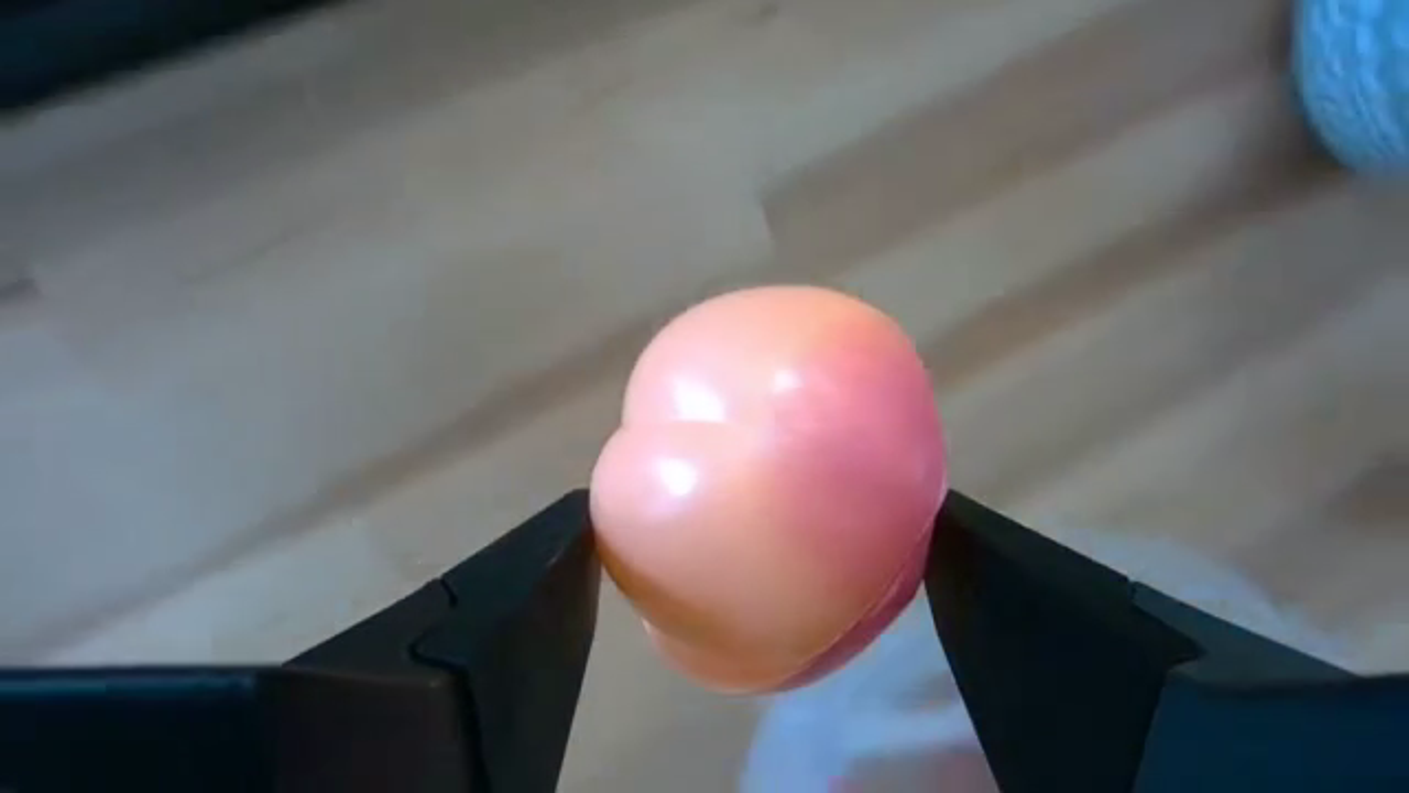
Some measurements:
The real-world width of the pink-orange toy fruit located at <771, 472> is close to 4 centimeters.
